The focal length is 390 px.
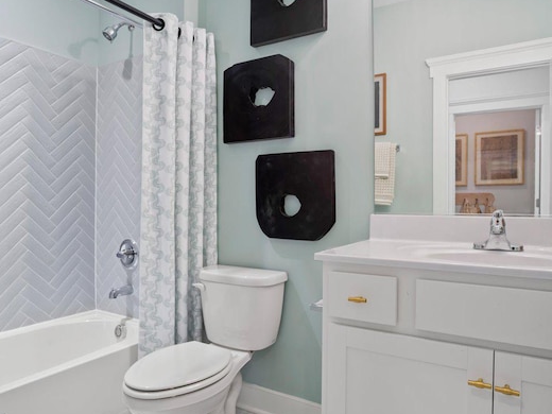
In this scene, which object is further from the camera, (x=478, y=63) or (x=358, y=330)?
(x=478, y=63)

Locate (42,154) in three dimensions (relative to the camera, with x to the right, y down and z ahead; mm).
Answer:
(-1328, -299, 2191)

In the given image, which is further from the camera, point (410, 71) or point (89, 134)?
point (89, 134)

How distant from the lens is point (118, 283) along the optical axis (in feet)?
7.72

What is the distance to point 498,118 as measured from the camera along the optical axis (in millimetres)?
1502

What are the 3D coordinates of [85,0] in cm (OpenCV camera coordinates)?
(-83, -90, 169)

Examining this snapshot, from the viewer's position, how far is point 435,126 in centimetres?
162

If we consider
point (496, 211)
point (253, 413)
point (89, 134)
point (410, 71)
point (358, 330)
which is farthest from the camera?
point (89, 134)

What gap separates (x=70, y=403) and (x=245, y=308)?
827 millimetres

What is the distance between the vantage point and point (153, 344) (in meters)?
1.84

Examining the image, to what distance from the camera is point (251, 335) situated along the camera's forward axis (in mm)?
1743

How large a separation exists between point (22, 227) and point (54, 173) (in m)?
0.36

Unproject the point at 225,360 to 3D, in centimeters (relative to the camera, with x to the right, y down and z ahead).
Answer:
(-20, 61, 154)

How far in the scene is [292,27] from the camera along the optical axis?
6.09 feet

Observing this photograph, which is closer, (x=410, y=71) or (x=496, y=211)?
(x=496, y=211)

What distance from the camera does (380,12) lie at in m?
1.71

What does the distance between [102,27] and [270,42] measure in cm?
130

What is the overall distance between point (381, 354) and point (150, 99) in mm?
1492

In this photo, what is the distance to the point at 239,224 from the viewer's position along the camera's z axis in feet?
6.73

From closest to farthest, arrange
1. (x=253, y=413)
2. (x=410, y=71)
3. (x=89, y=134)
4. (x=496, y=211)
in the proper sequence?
(x=496, y=211), (x=410, y=71), (x=253, y=413), (x=89, y=134)

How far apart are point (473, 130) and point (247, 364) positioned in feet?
5.11

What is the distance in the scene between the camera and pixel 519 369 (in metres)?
0.97

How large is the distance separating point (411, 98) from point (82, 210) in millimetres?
1992
